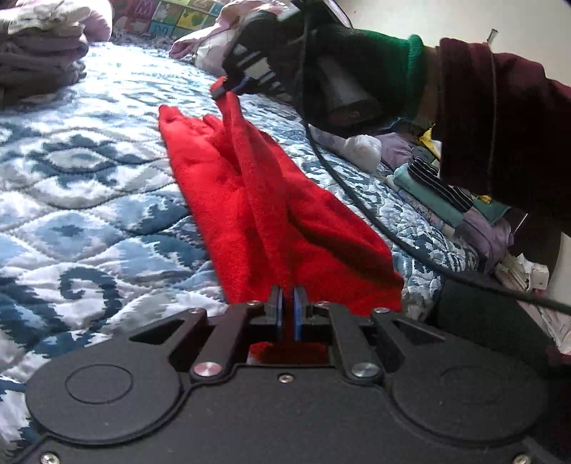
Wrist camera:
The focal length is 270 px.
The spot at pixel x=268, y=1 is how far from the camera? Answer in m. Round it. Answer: 0.70 meters
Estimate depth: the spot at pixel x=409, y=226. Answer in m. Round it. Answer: 0.44 meters
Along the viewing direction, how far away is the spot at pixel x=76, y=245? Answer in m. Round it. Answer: 0.13 meters
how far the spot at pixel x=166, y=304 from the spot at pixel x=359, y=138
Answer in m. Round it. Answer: 0.61 meters
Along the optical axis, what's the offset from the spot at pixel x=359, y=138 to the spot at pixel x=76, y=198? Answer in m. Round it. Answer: -0.47 meters
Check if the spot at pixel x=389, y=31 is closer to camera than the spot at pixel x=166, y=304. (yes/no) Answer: No
